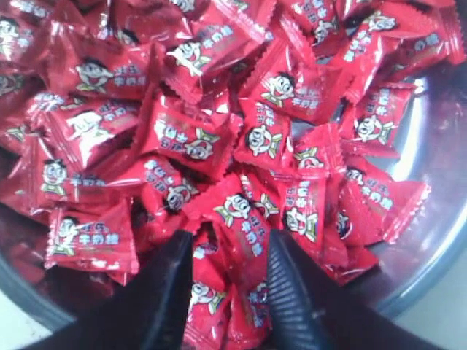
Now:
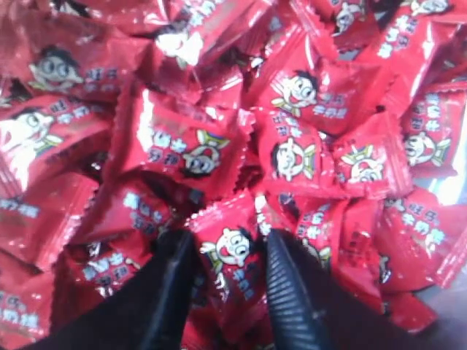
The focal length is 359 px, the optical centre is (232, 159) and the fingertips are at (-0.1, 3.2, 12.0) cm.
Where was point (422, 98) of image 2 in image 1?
[376, 90]
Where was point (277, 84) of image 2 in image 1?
[265, 82]
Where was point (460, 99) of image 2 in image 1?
[405, 95]
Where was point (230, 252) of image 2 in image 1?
[235, 208]
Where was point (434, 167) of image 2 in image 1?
[380, 144]
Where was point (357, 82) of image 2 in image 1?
[325, 81]
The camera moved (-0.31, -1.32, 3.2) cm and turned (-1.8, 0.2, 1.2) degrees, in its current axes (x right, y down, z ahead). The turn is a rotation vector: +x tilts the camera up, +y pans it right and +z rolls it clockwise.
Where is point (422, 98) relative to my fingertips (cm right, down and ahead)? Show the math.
Match in image 1: (376, 90)
Lens distortion: small
Without the rotation = (376, 90) rotated by (1.8, -0.2, -1.2) degrees = (374, 75)
Parallax in x = 374 − 422 = -48 px
Pixels from centre = 374 − 232 = 142 px
Depth = (focal length × move right − pixels from centre × move ahead) / parallax = (359 × (-0.31) − 142 × 3.2) / (-48) = (-111.29 − 454.4) / (-48) = -565.69 / (-48) = 11.8 cm
Right of the camera = (x − centre x) × depth / focal length = (422 − 232) × 11.8 / 359 = 6.2 cm
Down from the camera = (y − centre y) × depth / focal length = (98 − 159) × 11.8 / 359 = -2.0 cm
From the fingertips = (right, down, depth) − fingertips = (6.2, -2.0, 11.8) − (-0.1, 3.2, 12.0) = (6.3, -5.2, -0.2) cm
Would closing now pinch that exact spot? no
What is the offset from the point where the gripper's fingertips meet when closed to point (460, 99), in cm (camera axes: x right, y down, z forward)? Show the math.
Match in image 1: (405, 95)
Lens distortion: small
Without the rotation = (405, 95) rotated by (1.8, -0.2, -1.2) degrees = (403, 80)
Parallax in x = 403 − 460 = -57 px
Pixels from centre = 403 − 232 = 171 px
Depth = (focal length × move right − pixels from centre × move ahead) / parallax = (359 × (-0.31) − 171 × 3.2) / (-57) = (-111.29 − 547.2) / (-57) = -658.49 / (-57) = 11.6 cm
Right of the camera = (x − centre x) × depth / focal length = (460 − 232) × 11.6 / 359 = 7.4 cm
Down from the camera = (y − centre y) × depth / focal length = (99 − 159) × 11.6 / 359 = -1.9 cm
From the fingertips = (right, down, depth) − fingertips = (7.4, -1.9, 11.6) − (-0.1, 3.2, 12.0) = (7.5, -5.1, -0.4) cm
Would closing now pinch that exact spot? no
